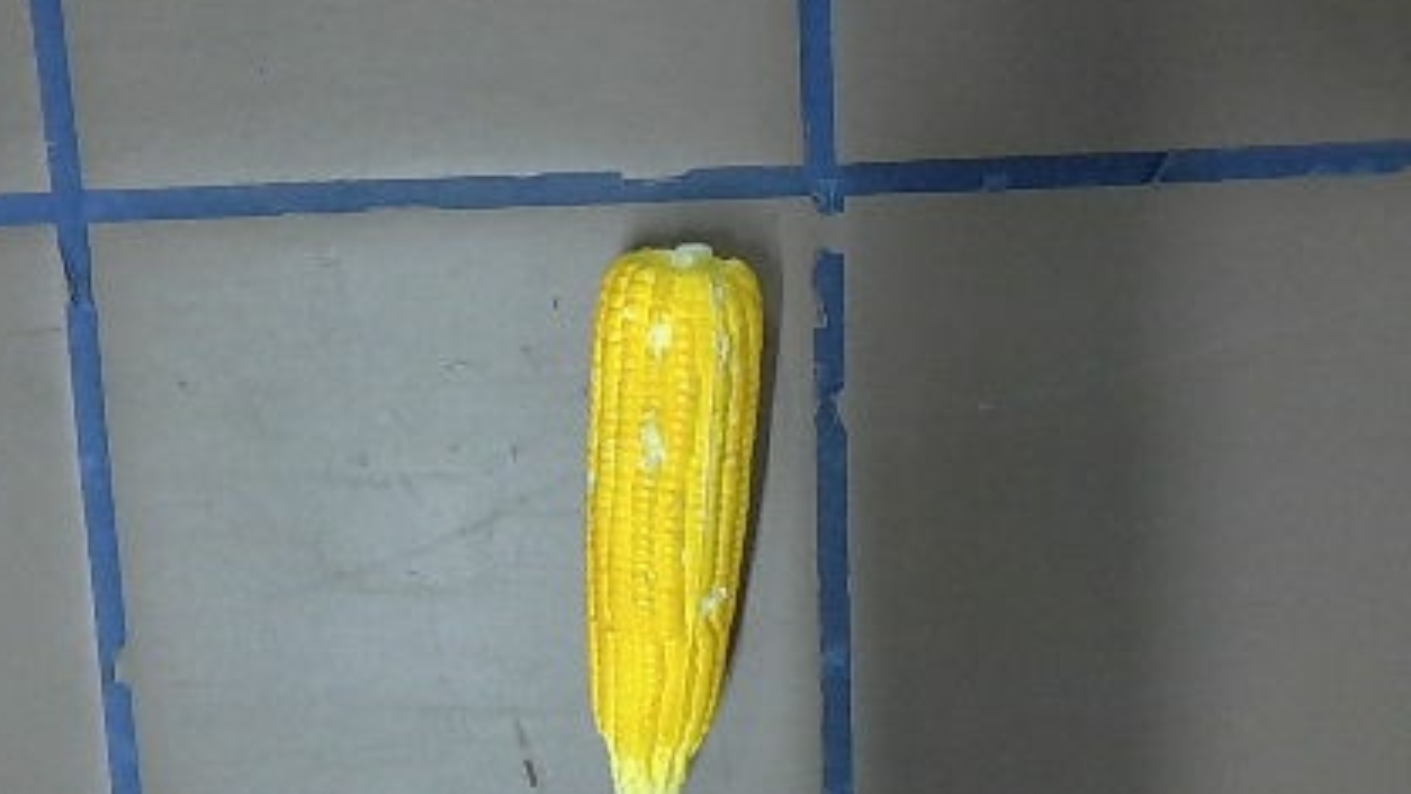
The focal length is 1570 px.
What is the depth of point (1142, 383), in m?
0.488
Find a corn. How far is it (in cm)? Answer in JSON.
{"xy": [673, 397], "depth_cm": 44.5}
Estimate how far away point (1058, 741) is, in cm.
50.9
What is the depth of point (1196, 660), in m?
0.502
